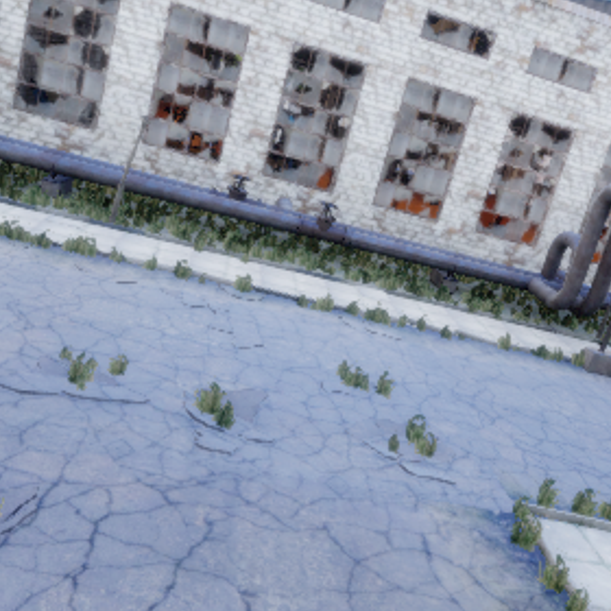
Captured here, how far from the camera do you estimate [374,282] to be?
2299 cm

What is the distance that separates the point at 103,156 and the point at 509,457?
1982 centimetres

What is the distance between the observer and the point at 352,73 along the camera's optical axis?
4276 cm

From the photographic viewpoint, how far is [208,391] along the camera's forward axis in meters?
11.4

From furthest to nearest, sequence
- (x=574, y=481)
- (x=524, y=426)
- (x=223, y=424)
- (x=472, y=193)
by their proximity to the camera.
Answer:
(x=472, y=193)
(x=524, y=426)
(x=574, y=481)
(x=223, y=424)

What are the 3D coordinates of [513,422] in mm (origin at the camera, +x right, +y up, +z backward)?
(4433, -2435, -14295)

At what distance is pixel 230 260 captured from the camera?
20961 mm

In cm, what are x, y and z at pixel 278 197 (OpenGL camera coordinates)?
(-91, 427, -2755)

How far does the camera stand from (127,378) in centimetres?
1197

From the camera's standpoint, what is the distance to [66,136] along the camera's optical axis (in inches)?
1041

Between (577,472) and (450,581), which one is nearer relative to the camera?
(450,581)

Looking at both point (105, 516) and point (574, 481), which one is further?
point (574, 481)

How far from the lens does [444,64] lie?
26.3 metres

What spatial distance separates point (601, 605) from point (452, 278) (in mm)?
16528

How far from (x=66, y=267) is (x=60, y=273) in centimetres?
57

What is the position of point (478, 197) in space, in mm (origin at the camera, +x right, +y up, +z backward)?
(7259, 4474, -28007)

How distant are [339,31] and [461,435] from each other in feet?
59.2

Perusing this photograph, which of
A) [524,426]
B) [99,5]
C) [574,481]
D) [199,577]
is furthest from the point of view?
[99,5]

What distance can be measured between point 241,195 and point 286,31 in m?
6.71

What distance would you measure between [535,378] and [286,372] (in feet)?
24.0

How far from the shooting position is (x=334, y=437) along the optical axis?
11707 mm

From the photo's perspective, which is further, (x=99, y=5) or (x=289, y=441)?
(x=99, y=5)

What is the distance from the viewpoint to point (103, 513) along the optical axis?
334 inches
